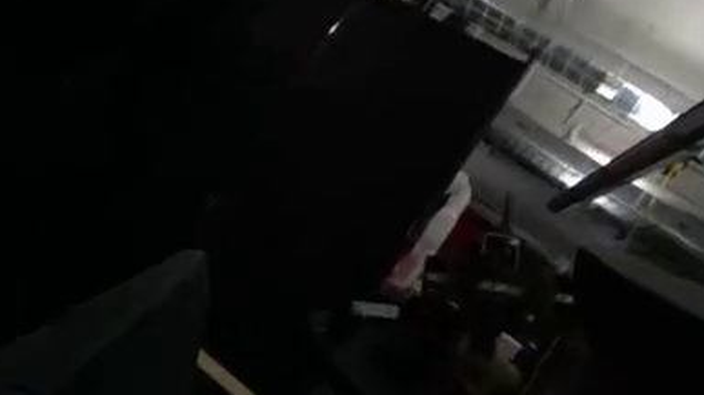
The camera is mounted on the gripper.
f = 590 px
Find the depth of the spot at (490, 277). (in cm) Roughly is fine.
It's roughly 70 centimetres from the lens.
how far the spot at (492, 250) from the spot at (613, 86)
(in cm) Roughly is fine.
About 452 centimetres apart.
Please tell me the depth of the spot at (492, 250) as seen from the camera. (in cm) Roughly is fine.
I'd estimate 74 centimetres.
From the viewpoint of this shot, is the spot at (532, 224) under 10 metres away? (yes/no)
yes
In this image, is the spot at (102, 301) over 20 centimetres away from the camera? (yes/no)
no
